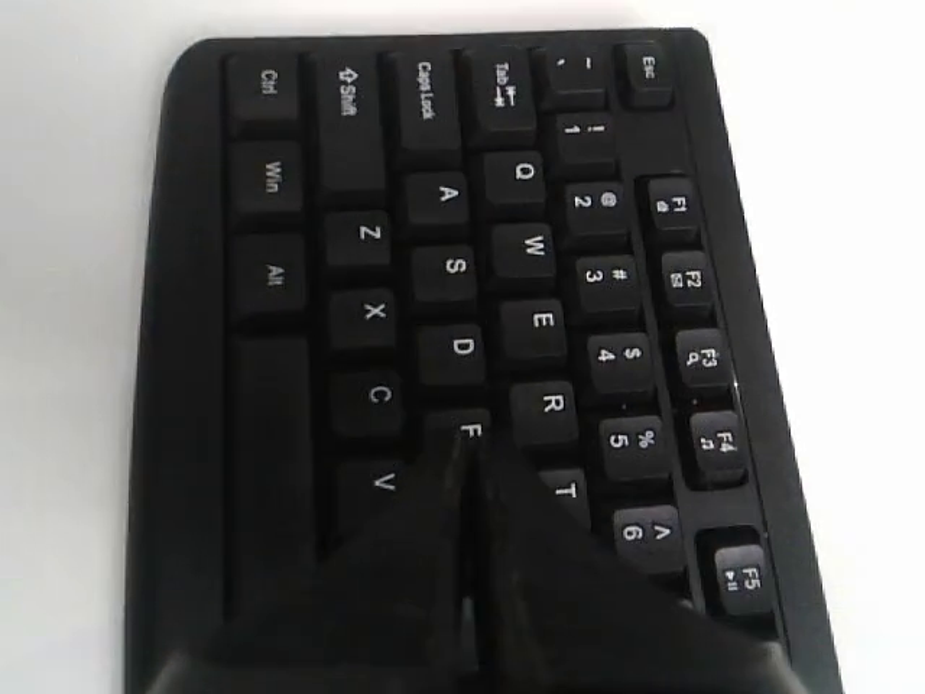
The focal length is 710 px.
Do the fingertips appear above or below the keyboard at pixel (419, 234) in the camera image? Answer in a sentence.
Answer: In the camera image, the fingertips are below the keyboard at pixel (419, 234).
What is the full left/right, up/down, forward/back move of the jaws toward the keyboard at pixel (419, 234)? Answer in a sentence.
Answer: It's 1.1 centimetres left, 3.4 centimetres up and 6.0 centimetres forward.
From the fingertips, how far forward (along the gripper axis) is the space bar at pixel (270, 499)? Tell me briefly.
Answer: 2.3 centimetres or so.
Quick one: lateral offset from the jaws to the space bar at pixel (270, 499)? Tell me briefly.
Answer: Roughly 4.0 centimetres left for the space bar at pixel (270, 499).
